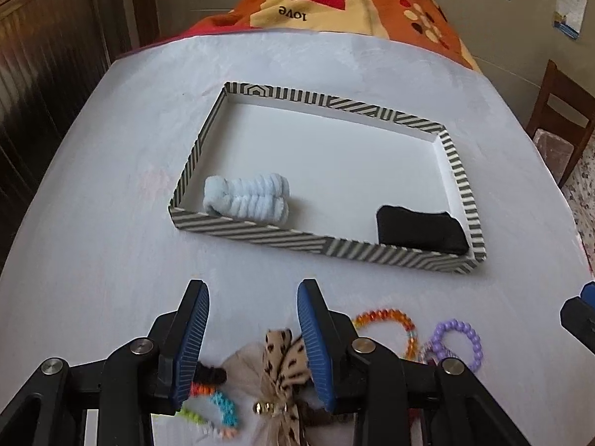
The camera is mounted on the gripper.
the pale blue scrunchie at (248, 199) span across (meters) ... 0.04
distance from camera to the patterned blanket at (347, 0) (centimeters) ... 49
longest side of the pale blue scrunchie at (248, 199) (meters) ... 0.08
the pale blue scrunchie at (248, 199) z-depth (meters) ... 0.28
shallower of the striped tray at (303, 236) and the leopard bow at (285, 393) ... leopard bow
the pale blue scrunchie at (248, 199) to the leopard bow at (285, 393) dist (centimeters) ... 17
